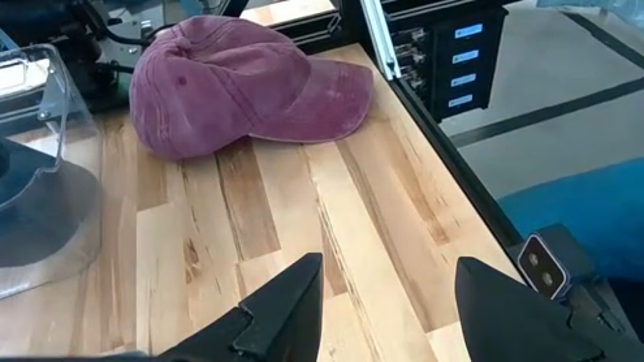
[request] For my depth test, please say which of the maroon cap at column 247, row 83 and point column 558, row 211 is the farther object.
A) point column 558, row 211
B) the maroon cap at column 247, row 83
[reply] A
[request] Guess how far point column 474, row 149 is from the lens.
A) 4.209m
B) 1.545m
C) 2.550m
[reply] B
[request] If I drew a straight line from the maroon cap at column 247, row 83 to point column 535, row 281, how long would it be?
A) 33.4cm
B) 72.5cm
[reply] A
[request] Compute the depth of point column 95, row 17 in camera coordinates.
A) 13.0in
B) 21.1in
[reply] B
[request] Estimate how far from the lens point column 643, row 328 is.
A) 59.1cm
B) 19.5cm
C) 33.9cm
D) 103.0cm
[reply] A
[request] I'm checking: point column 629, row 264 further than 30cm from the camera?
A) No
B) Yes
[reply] B
